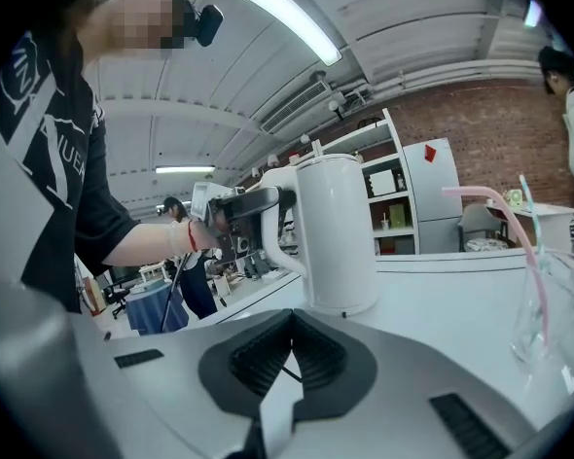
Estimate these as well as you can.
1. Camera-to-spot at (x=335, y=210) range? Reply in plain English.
It's about 8.2 inches away.
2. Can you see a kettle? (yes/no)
Yes
